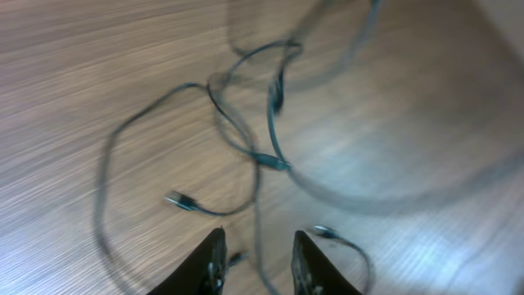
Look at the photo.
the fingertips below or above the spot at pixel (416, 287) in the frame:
Above
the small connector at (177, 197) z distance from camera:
295 mm
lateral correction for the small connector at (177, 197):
Left
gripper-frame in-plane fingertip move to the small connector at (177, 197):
Left: 94 mm / down: 108 mm
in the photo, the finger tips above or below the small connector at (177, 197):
Below
